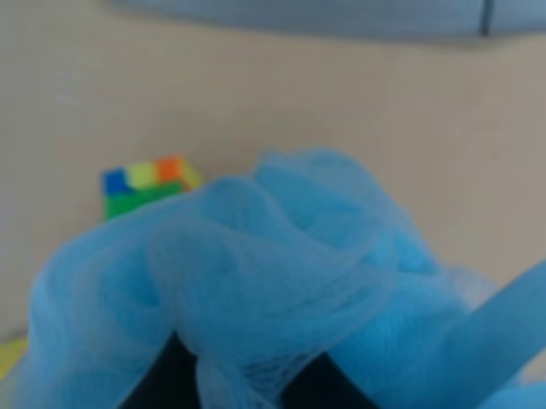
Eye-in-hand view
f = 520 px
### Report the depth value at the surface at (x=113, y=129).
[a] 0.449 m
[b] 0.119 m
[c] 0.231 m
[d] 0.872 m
a

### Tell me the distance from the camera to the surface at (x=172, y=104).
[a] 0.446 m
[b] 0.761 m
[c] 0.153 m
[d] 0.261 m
a

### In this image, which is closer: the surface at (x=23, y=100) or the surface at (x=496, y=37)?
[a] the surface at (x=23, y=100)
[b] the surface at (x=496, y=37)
b

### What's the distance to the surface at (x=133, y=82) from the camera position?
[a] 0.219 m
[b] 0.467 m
b

